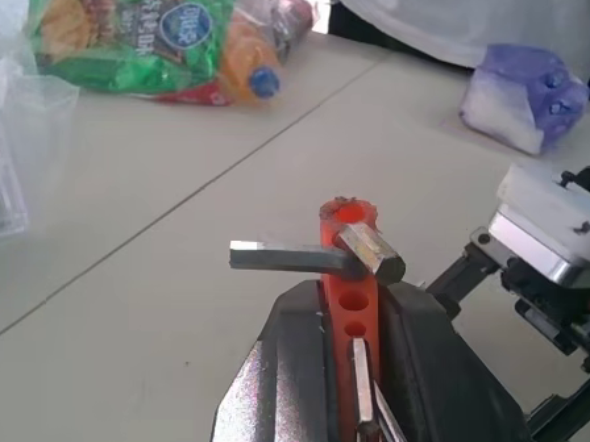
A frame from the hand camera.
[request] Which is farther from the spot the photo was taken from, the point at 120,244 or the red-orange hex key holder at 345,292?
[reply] point at 120,244
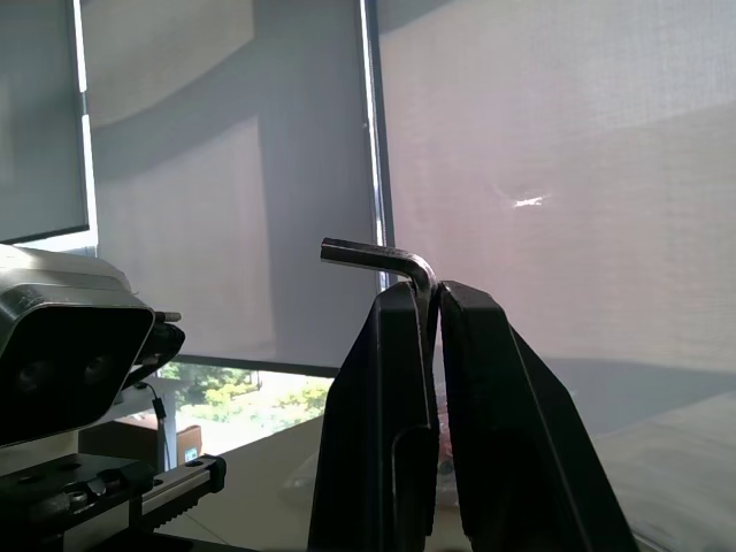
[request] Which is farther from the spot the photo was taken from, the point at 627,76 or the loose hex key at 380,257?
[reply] point at 627,76
